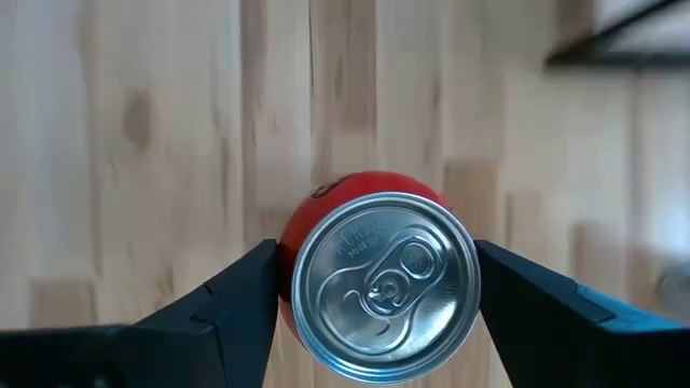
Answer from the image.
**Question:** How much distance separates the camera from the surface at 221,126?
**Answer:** The camera is 22.5 centimeters from the surface at 221,126.

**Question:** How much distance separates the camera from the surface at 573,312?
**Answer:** The camera is 6.3 centimeters from the surface at 573,312.

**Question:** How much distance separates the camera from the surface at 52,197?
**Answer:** The camera is 21.8 centimeters from the surface at 52,197.

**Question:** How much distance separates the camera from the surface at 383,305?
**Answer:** The camera is 9.3 centimeters from the surface at 383,305.

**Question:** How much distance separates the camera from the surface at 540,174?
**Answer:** The camera is 24.1 centimeters from the surface at 540,174.

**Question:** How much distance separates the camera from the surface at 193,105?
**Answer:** The camera is 22.4 centimeters from the surface at 193,105.

